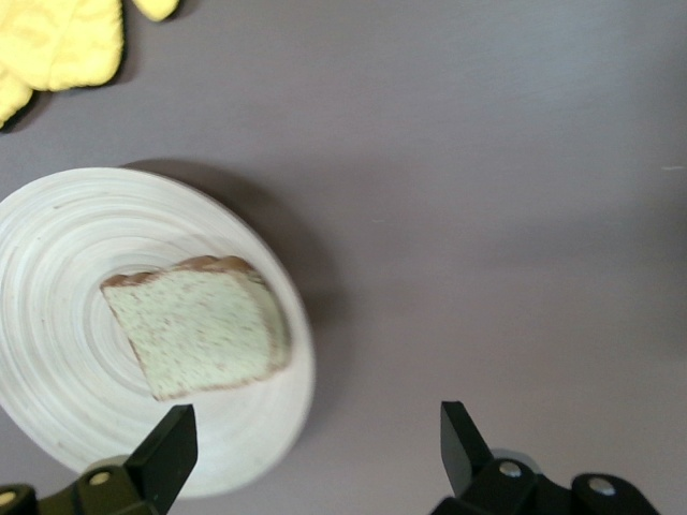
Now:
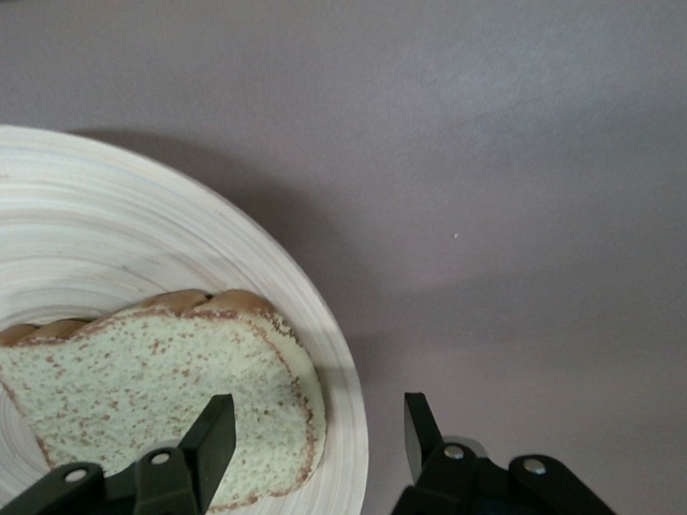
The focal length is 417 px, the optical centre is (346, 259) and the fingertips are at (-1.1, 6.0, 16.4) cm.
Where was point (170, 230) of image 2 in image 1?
[191, 221]
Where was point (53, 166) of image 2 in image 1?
[128, 187]
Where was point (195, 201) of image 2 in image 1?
[202, 204]
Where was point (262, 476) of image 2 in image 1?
[248, 368]
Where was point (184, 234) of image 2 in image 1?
[198, 223]
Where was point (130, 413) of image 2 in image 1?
[176, 327]
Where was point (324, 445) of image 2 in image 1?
[287, 353]
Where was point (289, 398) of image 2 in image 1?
[259, 320]
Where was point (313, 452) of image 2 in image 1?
[275, 354]
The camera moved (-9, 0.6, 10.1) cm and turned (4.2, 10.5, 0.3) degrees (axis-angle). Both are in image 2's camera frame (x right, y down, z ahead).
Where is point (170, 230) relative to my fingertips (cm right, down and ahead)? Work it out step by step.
In image 1: (191, 221)
Lens distortion: small
With the camera's turn undone = (191, 221) rotated by (-4.2, -10.5, -0.3) degrees = (97, 251)
Shift in x = 97 - 170 = -73 px
Pixels from centre = 97 - 346 = -249 px
Depth = (focal length * move right - pixels from centre * move ahead) / shift = (417 * (-9) - (-249) * 10.1) / (-73) = (-3753 - (-2514.9)) / (-73) = -1238.1 / (-73) = 17.0 cm
Right of the camera = (x - centre x) * depth / focal length = (170 - 346) * 17.0 / 417 = -7.2 cm
Down from the camera = (y - centre y) * depth / focal length = (230 - 259) * 17.0 / 417 = -1.2 cm
From the fingertips = (right, down, depth) - fingertips = (-7.2, -1.2, 17.0) - (-1.1, 6.0, 16.4) = (-6.1, -7.2, 0.6) cm
Between the fingers? no
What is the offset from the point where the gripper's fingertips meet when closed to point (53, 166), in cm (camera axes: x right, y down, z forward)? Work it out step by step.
In image 1: (128, 187)
Lens distortion: small
With the camera's turn undone = (128, 187) rotated by (-4.2, -10.5, -0.3) degrees = (22, 213)
Shift in y = 213 - 166 = 47 px
Pixels from centre = 213 - 259 = -46 px
Depth = (focal length * move down - pixels from centre * move ahead) / shift = (417 * 0.6 - (-46) * 10.1) / 47 = (250.2 - (-464.6)) / 47 = 714.8 / 47 = 15.2 cm
Right of the camera = (x - centre x) * depth / focal length = (53 - 346) * 15.2 / 417 = -10.7 cm
Down from the camera = (y - centre y) * depth / focal length = (166 - 259) * 15.2 / 417 = -3.4 cm
From the fingertips = (right, down, depth) - fingertips = (-10.7, -3.4, 15.2) - (-1.1, 6.0, 16.4) = (-9.6, -9.4, -1.2) cm
Between the fingers? no
